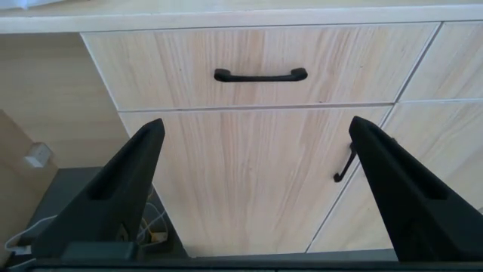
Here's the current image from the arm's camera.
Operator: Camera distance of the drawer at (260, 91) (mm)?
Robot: 370mm
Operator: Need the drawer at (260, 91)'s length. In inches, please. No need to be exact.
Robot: 17in
